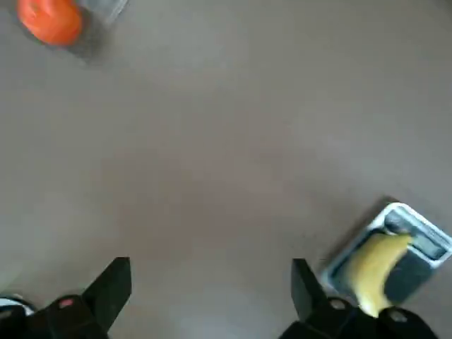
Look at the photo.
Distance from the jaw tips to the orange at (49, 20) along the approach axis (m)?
I'd say 0.24 m.
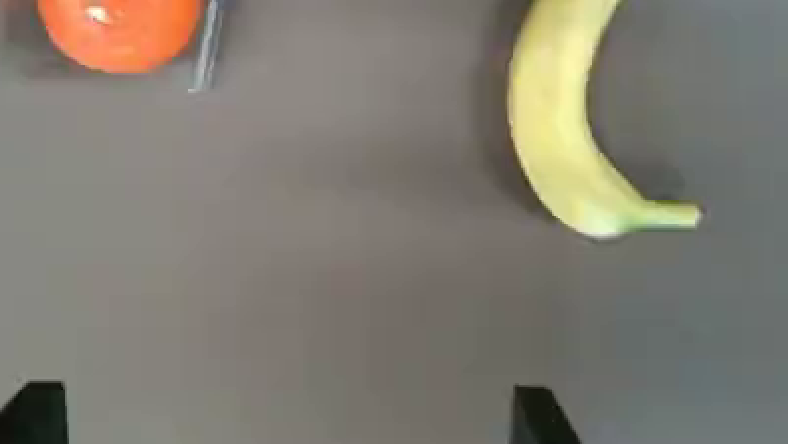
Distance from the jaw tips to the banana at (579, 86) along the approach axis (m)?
I'd say 0.25 m.
